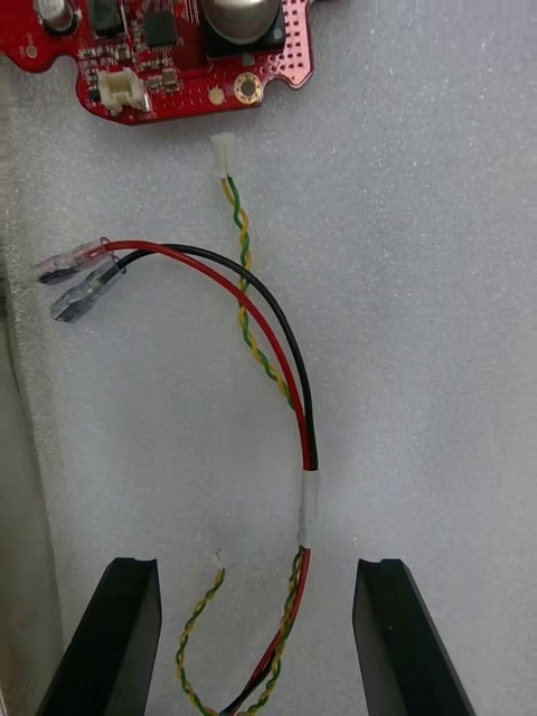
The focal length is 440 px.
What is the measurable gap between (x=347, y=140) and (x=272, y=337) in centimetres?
4.9

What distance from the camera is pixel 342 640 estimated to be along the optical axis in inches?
5.38

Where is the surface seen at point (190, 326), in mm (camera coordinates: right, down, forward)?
(-18, -8, 115)

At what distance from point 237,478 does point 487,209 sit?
3.69 inches

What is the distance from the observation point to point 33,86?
10.3 centimetres

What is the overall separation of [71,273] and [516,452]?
4.94 inches

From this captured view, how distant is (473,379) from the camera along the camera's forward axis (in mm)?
113

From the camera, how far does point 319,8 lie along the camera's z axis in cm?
9.4

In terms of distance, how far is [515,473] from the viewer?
118 millimetres

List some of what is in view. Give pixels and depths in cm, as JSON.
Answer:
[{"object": "board", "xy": [169, 50], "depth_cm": 9.1}]

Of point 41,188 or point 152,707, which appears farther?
point 152,707

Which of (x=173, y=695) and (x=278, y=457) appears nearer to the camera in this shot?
(x=278, y=457)

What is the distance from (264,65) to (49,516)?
13.5cm

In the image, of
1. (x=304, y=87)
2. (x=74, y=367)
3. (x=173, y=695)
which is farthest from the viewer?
(x=173, y=695)

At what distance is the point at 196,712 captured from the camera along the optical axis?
148mm

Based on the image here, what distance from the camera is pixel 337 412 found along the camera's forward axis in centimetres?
11.8

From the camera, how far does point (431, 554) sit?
0.127m

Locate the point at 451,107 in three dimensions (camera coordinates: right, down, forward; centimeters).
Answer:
(4.3, -5.6, 9.7)
